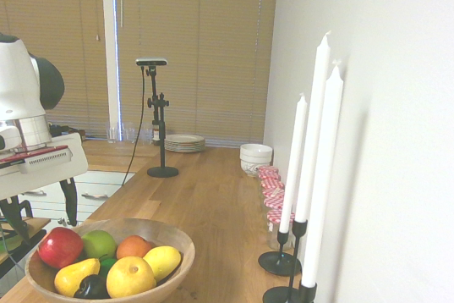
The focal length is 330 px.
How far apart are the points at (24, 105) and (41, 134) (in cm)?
5.1
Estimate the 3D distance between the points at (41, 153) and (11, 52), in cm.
16.1
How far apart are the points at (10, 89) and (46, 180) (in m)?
0.164
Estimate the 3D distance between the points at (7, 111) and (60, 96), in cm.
15.5
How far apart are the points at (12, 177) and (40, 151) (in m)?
0.061
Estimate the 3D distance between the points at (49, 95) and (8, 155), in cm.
16.3
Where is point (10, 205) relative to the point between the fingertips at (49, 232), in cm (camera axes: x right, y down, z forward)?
-3.1, -5.6, -7.1
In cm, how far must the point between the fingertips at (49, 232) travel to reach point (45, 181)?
10.4
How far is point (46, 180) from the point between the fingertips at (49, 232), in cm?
10.5
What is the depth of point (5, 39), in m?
0.501
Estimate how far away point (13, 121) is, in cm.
52.0
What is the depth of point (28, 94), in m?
0.528
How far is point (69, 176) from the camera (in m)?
0.628
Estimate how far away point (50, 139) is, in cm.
57.5
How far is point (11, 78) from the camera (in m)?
0.505
